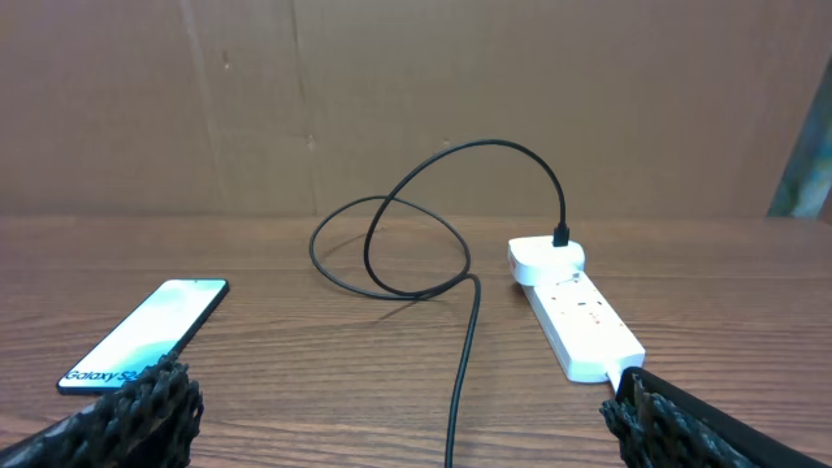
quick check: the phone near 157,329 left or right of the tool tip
left

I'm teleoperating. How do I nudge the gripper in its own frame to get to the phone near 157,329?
left: 23.8cm, down: 17.3cm and forward: 24.3cm

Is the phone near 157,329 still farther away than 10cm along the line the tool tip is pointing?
yep

